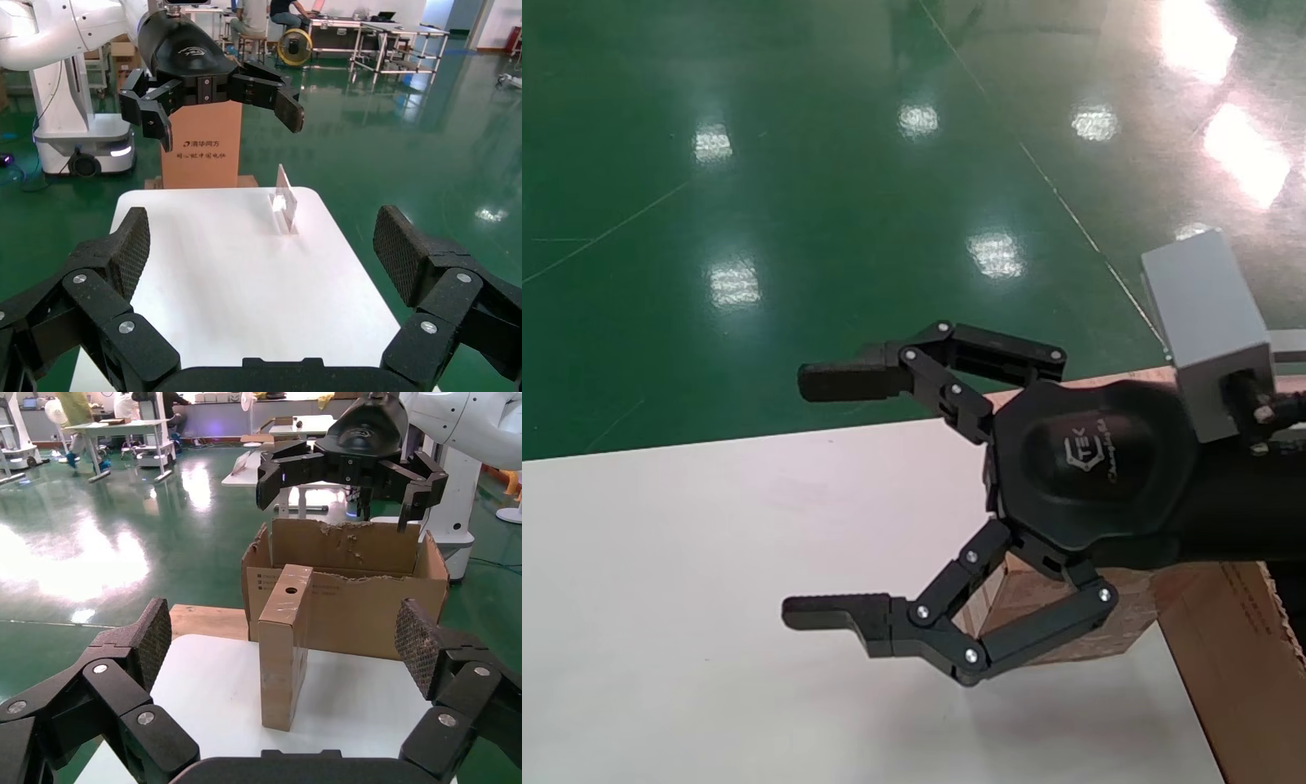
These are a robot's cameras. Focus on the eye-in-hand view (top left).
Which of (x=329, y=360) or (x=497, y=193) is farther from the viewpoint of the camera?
(x=497, y=193)

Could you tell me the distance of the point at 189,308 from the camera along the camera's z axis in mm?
671

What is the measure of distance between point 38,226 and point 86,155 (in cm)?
49.9

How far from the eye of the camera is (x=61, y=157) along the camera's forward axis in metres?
1.997

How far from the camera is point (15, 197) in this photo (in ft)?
6.157

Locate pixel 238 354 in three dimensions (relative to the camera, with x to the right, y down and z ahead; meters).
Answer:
(-0.039, 0.269, 0.597)

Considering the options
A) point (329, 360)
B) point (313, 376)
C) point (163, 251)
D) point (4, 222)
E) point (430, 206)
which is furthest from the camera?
point (430, 206)

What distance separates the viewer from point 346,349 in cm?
61.3

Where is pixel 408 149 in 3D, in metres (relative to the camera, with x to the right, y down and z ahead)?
(1.152, -0.368, 2.858)

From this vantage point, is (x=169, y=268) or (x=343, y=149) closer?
(x=169, y=268)

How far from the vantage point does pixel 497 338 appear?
9.8 cm

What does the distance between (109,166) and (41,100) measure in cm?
50.1

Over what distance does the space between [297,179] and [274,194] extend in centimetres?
144.8

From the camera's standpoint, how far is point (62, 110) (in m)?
1.892

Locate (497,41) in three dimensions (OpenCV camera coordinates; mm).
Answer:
(3519, -2310, 5493)

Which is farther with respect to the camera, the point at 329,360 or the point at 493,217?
the point at 493,217

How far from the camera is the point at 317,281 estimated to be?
741 mm

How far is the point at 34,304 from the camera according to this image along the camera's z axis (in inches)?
3.45

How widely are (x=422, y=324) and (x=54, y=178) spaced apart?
2.344 meters

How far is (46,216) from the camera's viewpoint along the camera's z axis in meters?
1.750

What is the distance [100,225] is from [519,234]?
7.366ft

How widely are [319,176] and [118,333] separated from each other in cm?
243.9

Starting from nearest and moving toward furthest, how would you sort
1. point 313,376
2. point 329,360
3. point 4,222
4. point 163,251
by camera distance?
point 313,376 < point 329,360 < point 163,251 < point 4,222
